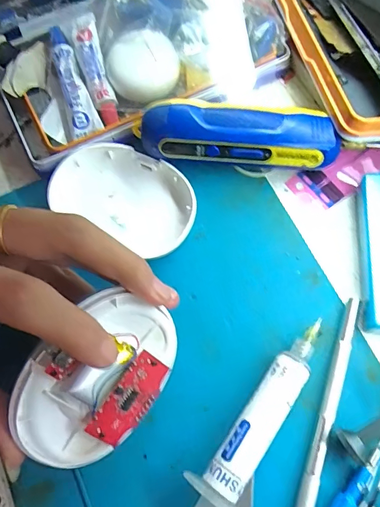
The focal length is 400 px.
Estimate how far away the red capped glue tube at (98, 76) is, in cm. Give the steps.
Edges: (80, 17), (109, 126)
Actual size: about 7.5 cm
Size in the image = sqrt((109 - 80)^2 + (126 - 17)^2) = 113 px
Depth = focal length * actual size / size in the image = 400 * 7.5 / 113 = 26.5 cm
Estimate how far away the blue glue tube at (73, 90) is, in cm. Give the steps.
Edges: (50, 30), (91, 133)
Actual size: about 7.3 cm
Size in the image = sqrt((91 - 50)^2 + (133 - 30)^2) = 111 px
Depth = focal length * actual size / size in the image = 400 * 7.3 / 111 = 26.3 cm
